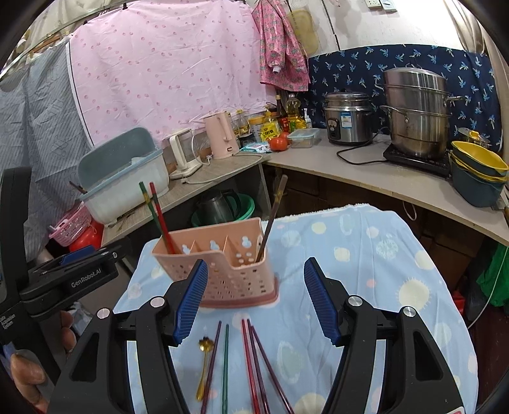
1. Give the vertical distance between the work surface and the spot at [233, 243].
It's 98 mm up.
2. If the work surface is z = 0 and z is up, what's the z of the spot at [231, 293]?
It's 39 mm up.
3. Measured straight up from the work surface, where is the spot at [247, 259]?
Its height is 58 mm.
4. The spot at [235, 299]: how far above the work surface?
Its height is 20 mm.
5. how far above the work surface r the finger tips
The tips are 213 mm up.
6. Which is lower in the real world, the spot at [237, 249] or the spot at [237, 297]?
It's the spot at [237, 297].
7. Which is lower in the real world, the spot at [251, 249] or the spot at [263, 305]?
It's the spot at [263, 305].
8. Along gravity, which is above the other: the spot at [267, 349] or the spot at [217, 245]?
The spot at [217, 245] is higher.
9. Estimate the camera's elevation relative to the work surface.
It's 314 mm up.
